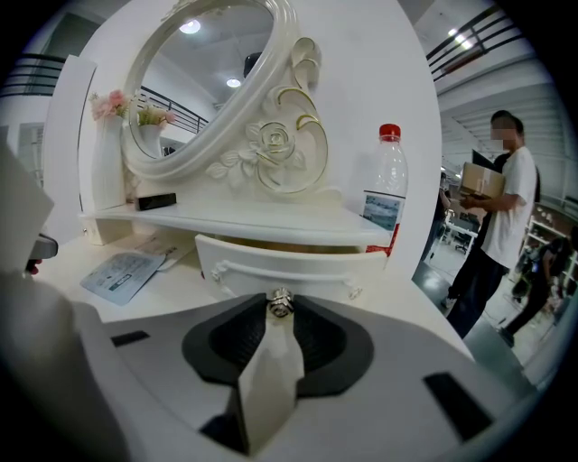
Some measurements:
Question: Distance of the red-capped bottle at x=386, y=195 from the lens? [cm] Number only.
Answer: 15.0

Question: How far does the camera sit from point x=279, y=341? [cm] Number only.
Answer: 11.2

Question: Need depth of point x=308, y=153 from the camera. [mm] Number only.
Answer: 192

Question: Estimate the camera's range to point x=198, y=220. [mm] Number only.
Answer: 116

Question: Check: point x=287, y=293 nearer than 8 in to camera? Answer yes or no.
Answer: yes

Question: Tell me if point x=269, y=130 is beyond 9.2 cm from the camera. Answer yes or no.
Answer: yes

